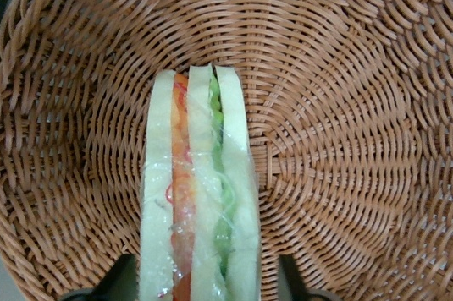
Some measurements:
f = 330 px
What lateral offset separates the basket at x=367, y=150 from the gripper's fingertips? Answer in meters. 0.096 m right.
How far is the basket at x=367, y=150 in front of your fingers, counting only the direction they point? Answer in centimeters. About 5.0 cm.
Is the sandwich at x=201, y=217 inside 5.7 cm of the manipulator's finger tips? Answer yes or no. Yes.
